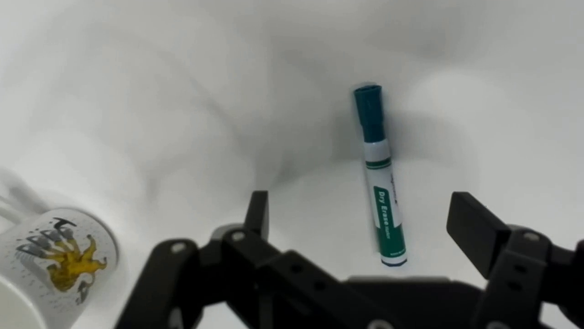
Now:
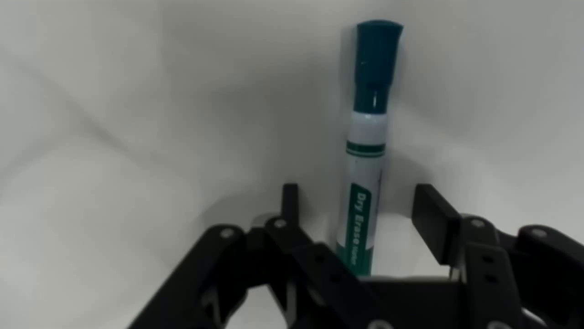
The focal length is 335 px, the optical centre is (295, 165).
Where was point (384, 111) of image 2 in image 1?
[383, 138]
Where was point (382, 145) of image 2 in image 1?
[387, 160]
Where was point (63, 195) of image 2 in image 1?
[205, 221]
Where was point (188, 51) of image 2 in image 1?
[260, 127]
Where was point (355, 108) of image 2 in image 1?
[365, 141]
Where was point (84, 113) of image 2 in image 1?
[210, 172]
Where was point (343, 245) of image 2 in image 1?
[379, 226]
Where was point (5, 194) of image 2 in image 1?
[175, 225]
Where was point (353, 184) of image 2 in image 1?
[374, 187]
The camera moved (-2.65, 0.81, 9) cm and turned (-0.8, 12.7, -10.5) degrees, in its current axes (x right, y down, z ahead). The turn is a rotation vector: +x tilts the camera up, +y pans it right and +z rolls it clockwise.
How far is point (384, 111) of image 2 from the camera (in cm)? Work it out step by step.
Match in image 1: (383, 138)
Lens distortion: small
With the camera's turn undone = (383, 138) rotated by (0.8, -12.7, 10.5) degrees = (311, 144)
Shift in x = 311 - 384 = -73 px
Pixels from centre = 311 - 295 = 16 px
Depth = (focal length * move right - pixels from centre * move ahead) / shift = (335 * (-2.65) - 16 * 9) / (-73) = (-887.75 - 144) / (-73) = -1031.75 / (-73) = 14.1 cm
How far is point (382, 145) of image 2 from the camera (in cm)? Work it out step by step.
Match in image 1: (387, 160)
Lens distortion: small
With the camera's turn undone = (387, 160) rotated by (0.8, -12.7, 10.5) degrees = (311, 165)
Shift in x = 311 - 382 = -71 px
Pixels from centre = 311 - 295 = 16 px
Depth = (focal length * move right - pixels from centre * move ahead) / shift = (335 * (-2.65) - 16 * 9) / (-71) = (-887.75 - 144) / (-71) = -1031.75 / (-71) = 14.5 cm
